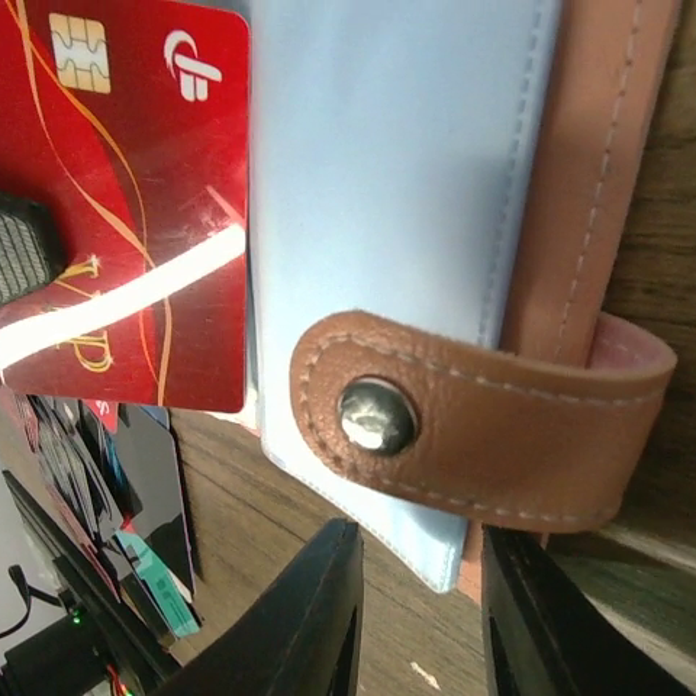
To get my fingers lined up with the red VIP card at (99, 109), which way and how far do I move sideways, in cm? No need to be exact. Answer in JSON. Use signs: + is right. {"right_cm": -6}
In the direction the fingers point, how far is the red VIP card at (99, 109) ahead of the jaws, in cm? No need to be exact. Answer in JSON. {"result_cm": 3}
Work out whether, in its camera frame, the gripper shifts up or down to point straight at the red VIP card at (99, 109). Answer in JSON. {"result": "up"}
